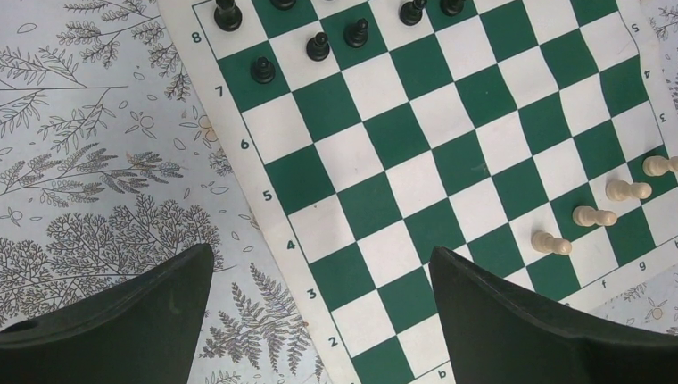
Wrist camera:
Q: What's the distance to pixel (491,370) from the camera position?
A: Pixel (491,370) lies at roughly 9.7 cm from the camera.
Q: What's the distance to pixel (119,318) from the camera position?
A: Pixel (119,318) lies at roughly 7.7 cm from the camera.
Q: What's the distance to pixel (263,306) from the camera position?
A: Pixel (263,306) lies at roughly 25.7 cm from the camera.
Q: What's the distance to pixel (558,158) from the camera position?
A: Pixel (558,158) lies at roughly 29.4 cm from the camera.
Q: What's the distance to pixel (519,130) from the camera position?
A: Pixel (519,130) lies at roughly 28.8 cm from the camera.
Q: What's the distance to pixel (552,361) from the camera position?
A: Pixel (552,361) lies at roughly 7.2 cm from the camera.
